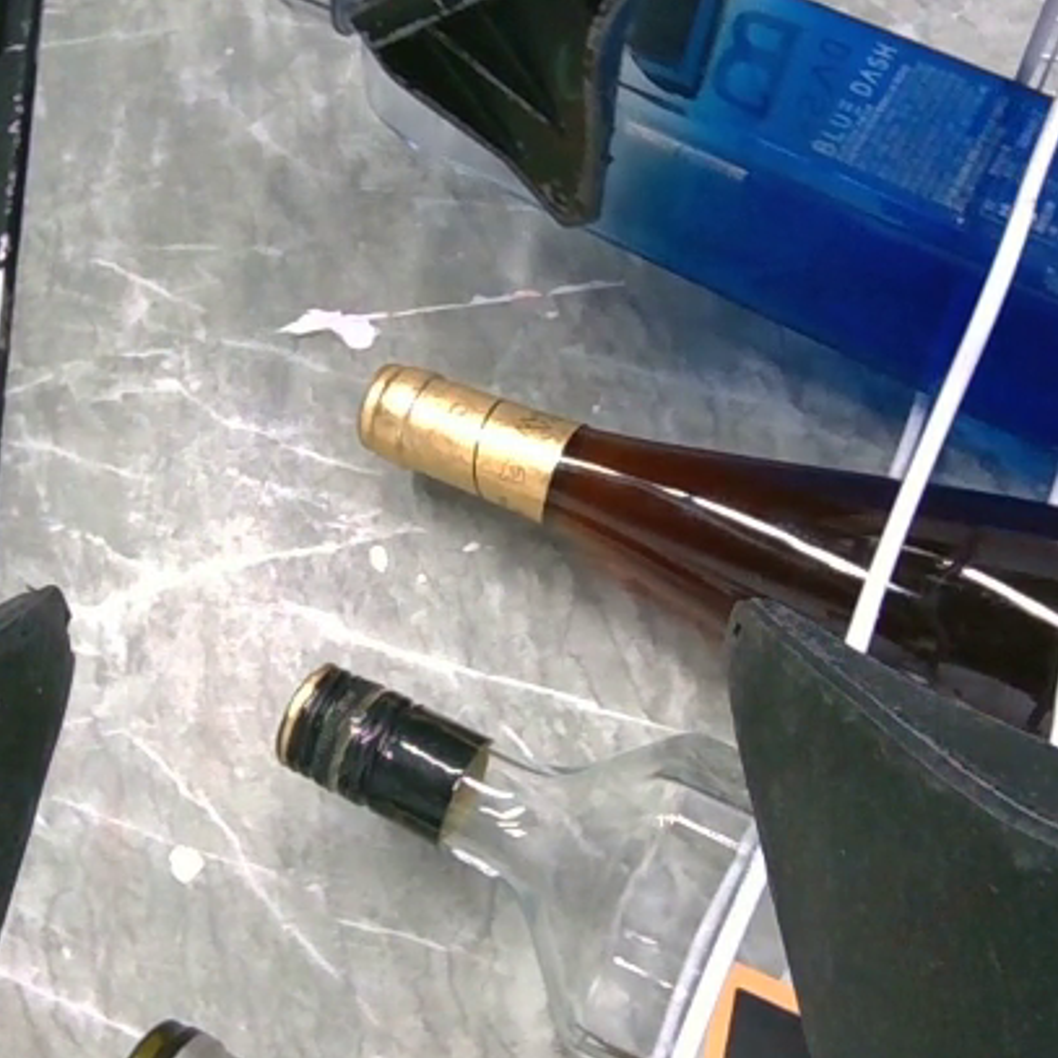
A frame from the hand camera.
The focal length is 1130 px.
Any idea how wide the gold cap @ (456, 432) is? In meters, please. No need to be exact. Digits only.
0.03
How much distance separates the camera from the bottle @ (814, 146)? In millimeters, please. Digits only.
270
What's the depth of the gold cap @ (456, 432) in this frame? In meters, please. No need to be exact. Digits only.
0.31
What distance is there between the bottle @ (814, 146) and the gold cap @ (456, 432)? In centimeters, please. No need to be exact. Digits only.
12
